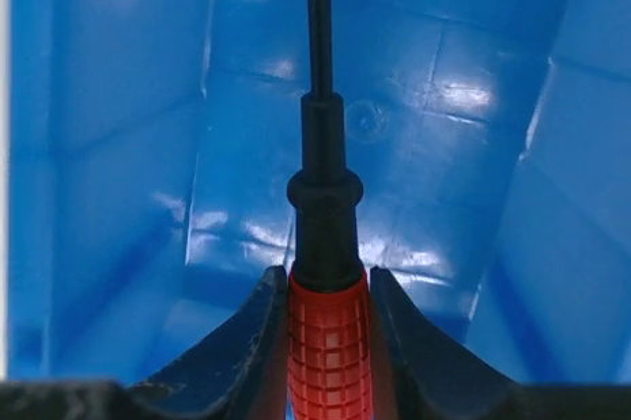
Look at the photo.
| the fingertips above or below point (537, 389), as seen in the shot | above |
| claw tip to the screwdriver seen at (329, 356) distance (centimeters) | 2 |
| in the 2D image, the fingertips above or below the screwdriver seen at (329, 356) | above |
